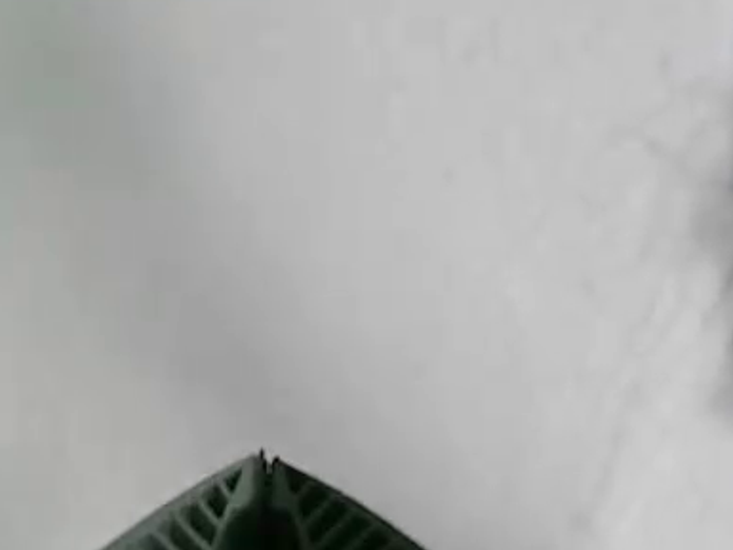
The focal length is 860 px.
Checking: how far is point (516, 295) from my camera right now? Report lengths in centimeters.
Close to 27.8 centimeters.
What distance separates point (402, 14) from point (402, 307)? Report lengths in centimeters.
About 9.6 centimeters, straight-line.
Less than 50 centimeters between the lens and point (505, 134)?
yes
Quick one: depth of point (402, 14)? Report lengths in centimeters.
Estimated at 28.8 centimeters.
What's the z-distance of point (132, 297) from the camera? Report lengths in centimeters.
Around 30.3 centimeters.
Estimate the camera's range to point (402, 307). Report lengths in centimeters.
Roughly 28.5 centimeters from the viewpoint.
